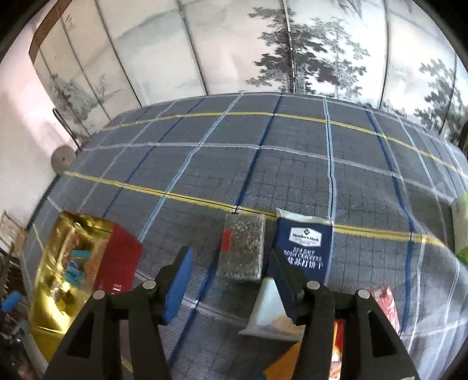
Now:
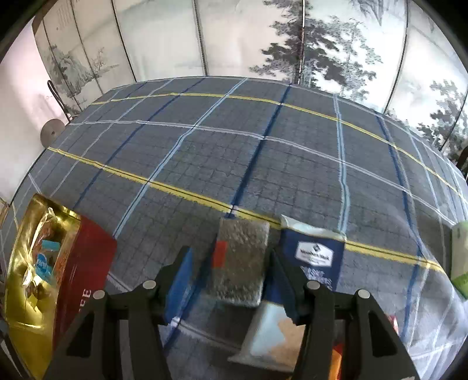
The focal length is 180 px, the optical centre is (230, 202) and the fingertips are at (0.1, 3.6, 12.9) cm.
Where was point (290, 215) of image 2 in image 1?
[284, 208]
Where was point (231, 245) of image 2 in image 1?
[235, 233]
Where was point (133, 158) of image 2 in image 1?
[149, 176]
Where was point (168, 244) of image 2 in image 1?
[187, 241]
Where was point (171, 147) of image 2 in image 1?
[182, 163]
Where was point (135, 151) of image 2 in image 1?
[150, 170]
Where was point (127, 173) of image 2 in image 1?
[146, 189]
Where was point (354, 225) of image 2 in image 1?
[343, 211]
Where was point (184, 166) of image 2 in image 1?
[194, 179]
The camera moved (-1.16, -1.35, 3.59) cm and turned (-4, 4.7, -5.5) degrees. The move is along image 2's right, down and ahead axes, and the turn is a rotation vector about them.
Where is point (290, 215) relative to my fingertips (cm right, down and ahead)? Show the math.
In image 1: (284, 208)
Lens distortion: small
Corrected for the turn = (284, 208) rotated by (4, -4.7, 5.5) degrees = (268, 200)
Shift in x = 268 − 290 = -22 px
Pixels from centre = 268 − 230 = 38 px
Depth = (focal length × move right − pixels from centre × move ahead) / shift = (180 × (-1.16) − 38 × 3.59) / (-22) = (-208.8 − 136.42) / (-22) = -345.22 / (-22) = 15.7 cm
Right of the camera ≈ 5.4 cm
Down from the camera ≈ 1.2 cm
Offset = (right, down, depth) − fingertips = (5.4, 1.2, 15.7) − (0.1, 3.6, 12.9) = (5.3, -2.4, 2.8) cm
Between the fingers? no
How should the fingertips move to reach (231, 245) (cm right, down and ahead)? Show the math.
In image 1: (235, 233)
Lens distortion: small
Corrected for the turn = (235, 233) rotated by (4, -4.7, 5.5) degrees = (218, 220)
Shift in y = 220 − 245 = -25 px
Pixels from centre = 220 − 202 = 18 px
Depth = (focal length × move down − pixels from centre × move ahead) / shift = (180 × (-1.35) − 18 × 3.59) / (-25) = (-243 − 64.62) / (-25) = -307.62 / (-25) = 12.3 cm
Right of the camera = (x − centre x) × depth / focal length = (231 − 230) × 12.3 / 180 = 0.1 cm
Down from the camera = (y − centre y) × depth / focal length = (245 − 202) × 12.3 / 180 = 2.9 cm
Offset = (right, down, depth) − fingertips = (0.1, 2.9, 12.3) − (0.1, 3.6, 12.9) = (0.0, -0.7, -0.6) cm
Between the fingers? yes
